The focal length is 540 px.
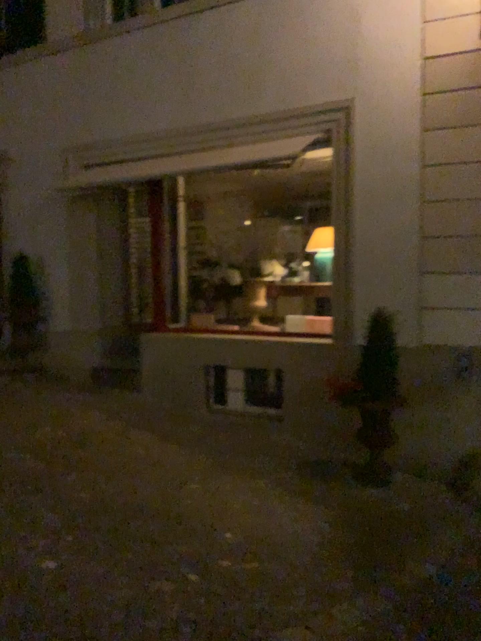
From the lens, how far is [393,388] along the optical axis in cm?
457

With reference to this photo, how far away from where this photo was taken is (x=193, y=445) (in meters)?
5.00

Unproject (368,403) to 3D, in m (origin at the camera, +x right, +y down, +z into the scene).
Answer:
(1.09, 0.76, 4.57)

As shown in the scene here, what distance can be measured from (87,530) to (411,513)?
7.90 feet

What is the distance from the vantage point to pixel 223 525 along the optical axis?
3611 mm

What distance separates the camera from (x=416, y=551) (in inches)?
142

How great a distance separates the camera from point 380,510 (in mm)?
4148

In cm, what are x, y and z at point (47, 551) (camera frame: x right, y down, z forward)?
(-112, 139, 316)

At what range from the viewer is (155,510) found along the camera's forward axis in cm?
372

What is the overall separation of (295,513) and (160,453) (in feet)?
4.60

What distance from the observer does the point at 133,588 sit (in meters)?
2.90

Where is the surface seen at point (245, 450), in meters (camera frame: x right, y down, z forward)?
(0.06, 1.27, 4.98)

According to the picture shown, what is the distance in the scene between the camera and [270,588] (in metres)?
3.02

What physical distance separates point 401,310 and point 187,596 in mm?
2965

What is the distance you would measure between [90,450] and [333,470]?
213cm

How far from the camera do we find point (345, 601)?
2.98 m
